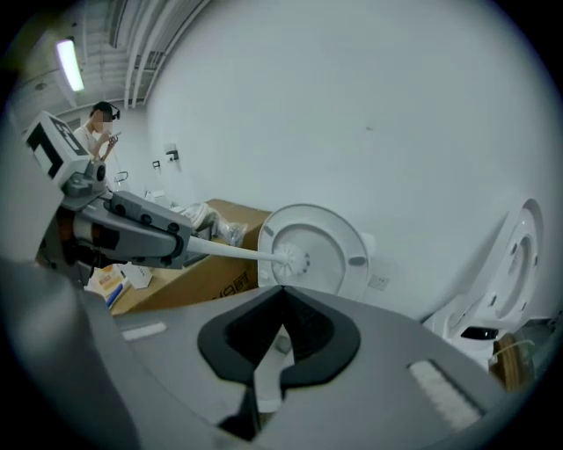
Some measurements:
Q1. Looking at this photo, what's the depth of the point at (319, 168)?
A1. The point at (319, 168) sits about 48 cm away.

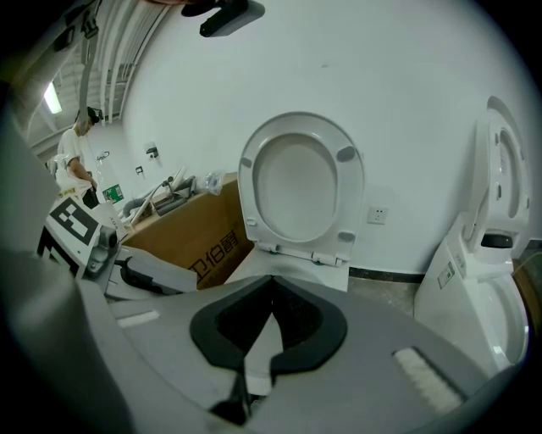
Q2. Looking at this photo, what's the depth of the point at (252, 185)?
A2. The point at (252, 185) sits about 37 cm away.

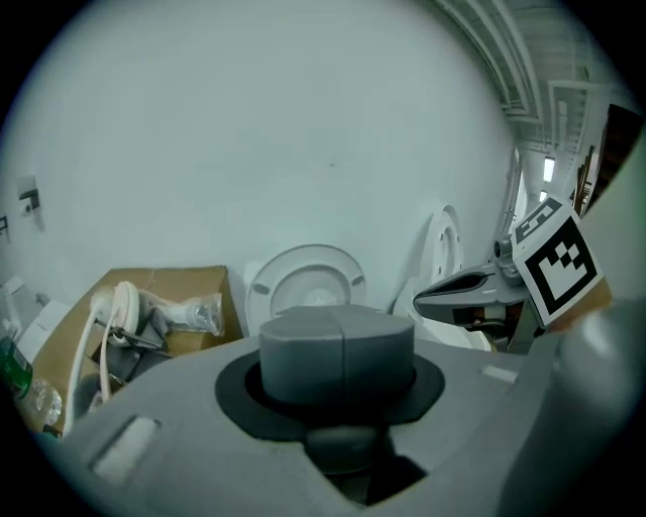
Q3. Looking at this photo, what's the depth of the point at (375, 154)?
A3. The point at (375, 154) sits about 53 cm away.

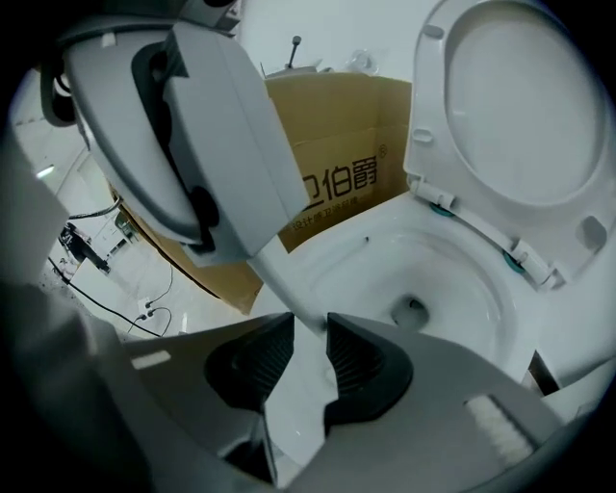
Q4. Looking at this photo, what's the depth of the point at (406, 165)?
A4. The point at (406, 165) sits about 24 cm away.

